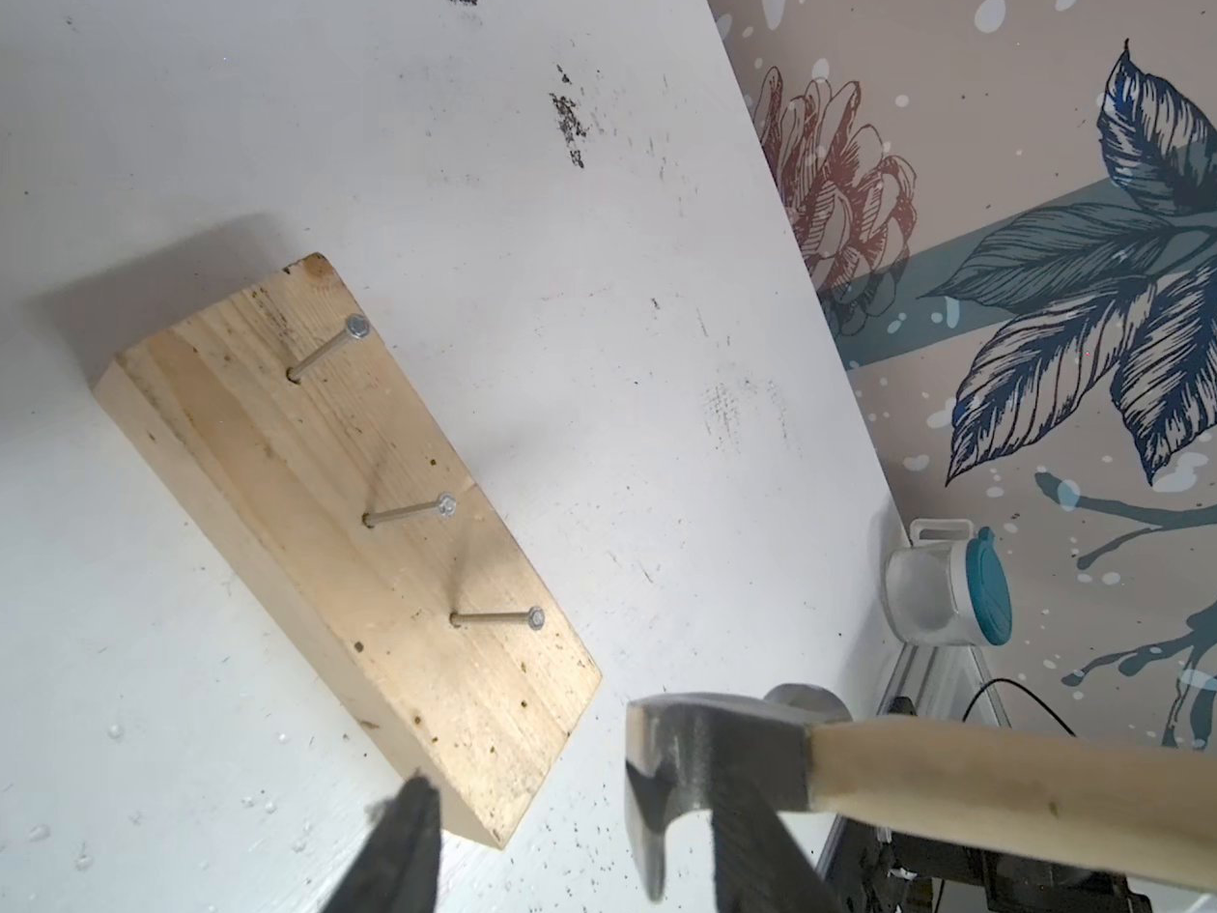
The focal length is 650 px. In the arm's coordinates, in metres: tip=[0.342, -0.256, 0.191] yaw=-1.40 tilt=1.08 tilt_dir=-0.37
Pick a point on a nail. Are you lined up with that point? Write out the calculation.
Nail: pixel (357, 329)
Going straight down, the gripper lands at: (204, 754)
Offset right in the picture ≈ 0.008 m
Offset up in the picture ≈ 0.129 m
Picture right, in the arm's axes = (cos(yaw), sin(yaw)) = (cos(-1.40), sin(-1.40)) = (0.170, -0.985)
Picture up, in the arm's axes = (-sin(yaw), cos(yaw)) = (0.985, 0.170)
Move = offset right × picture right + offset up × picture up = 0.008 × (0.170, -0.985) + 0.129 × (0.985, 0.170) = (0.128, 0.014) m
New position = tip + move = (0.342, -0.256) + (0.128, 0.014) = (0.470, -0.242) m
Length of the move = √(0.128² + 0.014²) = 0.129 m
Lined up (within 0.02 m)? 0.129 ≥ 0.02, so no
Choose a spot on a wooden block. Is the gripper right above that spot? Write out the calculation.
Wooden block: pixel (280, 458)
Going straight down, the gripper lands at: (204, 754)
Offset right in the picture ≈ -0.006 m, ignoring height (the point only appears right of the landing spot because of the viewpoint)
Offset up in the picture ≈ 0.084 m
Picture right, in the arm's axes = (cos(yaw), sin(yaw)) = (cos(-1.40), sin(-1.40)) = (0.170, -0.985)
Picture up, in the arm's axes = (-sin(yaw), cos(yaw)) = (0.985, 0.170)
Move = offset right × picture right + offset up × picture up = -0.006 × (0.170, -0.985) + 0.084 × (0.985, 0.170) = (0.082, 0.020) m
New position = tip + move = (0.342, -0.256) + (0.082, 0.020) = (0.424, -0.236) m
Length of the move = √(0.082² + 0.020²) = 0.084 m
Lined up (within 0.02 m)? 0.084 ≥ 0.02, so no
